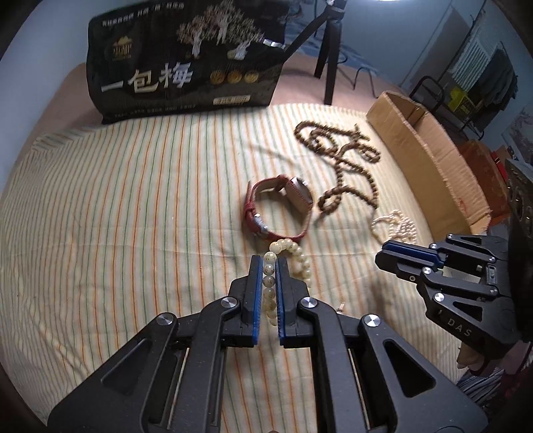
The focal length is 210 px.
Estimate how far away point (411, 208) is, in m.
0.227
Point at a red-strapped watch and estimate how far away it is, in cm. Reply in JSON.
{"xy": [298, 194], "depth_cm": 17.4}
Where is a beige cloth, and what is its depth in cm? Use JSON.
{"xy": [121, 227], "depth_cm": 14.1}
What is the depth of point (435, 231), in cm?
20.7
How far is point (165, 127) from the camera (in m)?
0.199
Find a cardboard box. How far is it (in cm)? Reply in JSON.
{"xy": [433, 179], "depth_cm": 19.5}
